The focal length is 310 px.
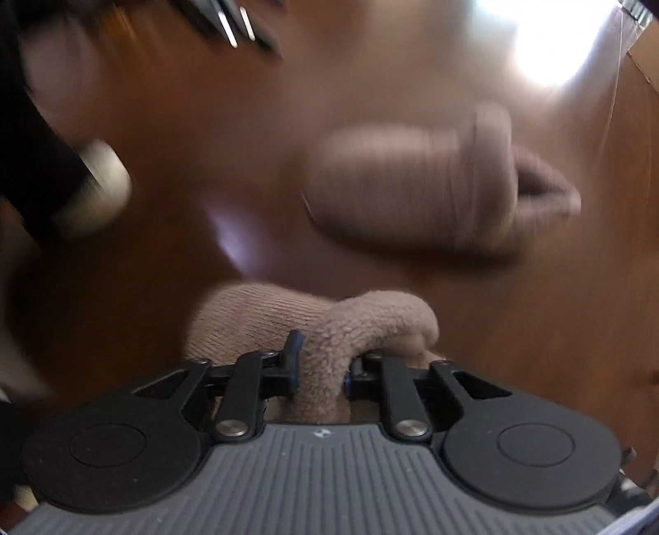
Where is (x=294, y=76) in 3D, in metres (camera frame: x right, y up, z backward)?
(-0.051, 0.281, -0.375)

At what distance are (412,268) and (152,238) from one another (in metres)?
0.294

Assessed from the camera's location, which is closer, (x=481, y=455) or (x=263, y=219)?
(x=481, y=455)

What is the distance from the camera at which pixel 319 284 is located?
0.970 ft

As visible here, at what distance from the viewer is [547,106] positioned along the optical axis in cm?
36.7

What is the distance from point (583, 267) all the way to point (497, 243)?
0.522ft

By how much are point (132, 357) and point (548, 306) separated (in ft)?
1.558

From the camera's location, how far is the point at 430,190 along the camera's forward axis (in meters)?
0.258

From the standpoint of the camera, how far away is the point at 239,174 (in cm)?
33.2

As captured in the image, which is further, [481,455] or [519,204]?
[519,204]

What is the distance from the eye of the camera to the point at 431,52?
1.287 feet

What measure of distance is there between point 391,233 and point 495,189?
4.40 inches

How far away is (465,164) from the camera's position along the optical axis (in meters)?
0.230

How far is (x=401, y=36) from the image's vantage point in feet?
1.327

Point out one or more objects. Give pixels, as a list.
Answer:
- held slipper (330, 329)

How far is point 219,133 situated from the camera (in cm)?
35.0

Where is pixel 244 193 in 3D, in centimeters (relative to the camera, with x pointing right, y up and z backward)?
(-9.5, 8.7, -32.5)

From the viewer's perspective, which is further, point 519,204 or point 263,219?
point 263,219
